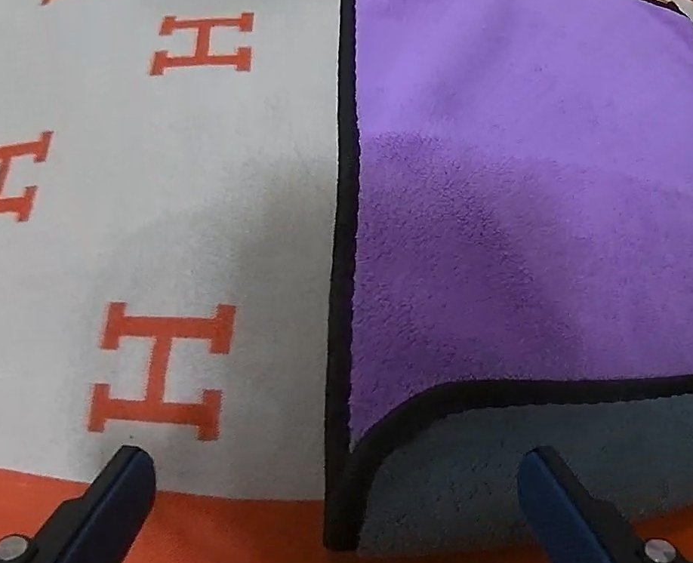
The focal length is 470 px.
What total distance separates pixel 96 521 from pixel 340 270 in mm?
108

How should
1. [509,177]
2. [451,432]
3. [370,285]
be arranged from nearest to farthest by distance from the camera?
[451,432]
[370,285]
[509,177]

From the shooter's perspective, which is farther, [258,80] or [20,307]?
[258,80]

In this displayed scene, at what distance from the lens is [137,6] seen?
0.199m

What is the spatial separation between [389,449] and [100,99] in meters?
0.186

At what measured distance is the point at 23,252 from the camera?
150 millimetres

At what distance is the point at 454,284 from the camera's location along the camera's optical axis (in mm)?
159

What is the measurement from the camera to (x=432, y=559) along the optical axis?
132mm

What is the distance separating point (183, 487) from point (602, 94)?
260mm

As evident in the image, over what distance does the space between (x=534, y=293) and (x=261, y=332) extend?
0.324ft

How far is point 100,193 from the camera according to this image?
16.2 cm

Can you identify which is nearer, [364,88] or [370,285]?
[370,285]

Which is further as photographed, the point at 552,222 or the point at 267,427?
the point at 552,222

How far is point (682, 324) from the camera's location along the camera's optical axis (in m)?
0.168

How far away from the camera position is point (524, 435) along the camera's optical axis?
0.437 feet

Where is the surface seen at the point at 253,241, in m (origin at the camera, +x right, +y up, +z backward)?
(-0.033, 0.014, -0.161)

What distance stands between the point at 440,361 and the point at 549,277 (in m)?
0.056

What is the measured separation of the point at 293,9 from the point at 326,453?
0.203m

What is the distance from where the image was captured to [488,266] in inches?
6.40

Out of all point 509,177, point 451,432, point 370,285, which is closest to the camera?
point 451,432

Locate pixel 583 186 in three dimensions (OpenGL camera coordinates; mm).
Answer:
(103, 43, -182)

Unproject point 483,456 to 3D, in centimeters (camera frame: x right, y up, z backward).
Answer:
(4.1, -5.2, -12.8)

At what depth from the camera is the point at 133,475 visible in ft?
0.314
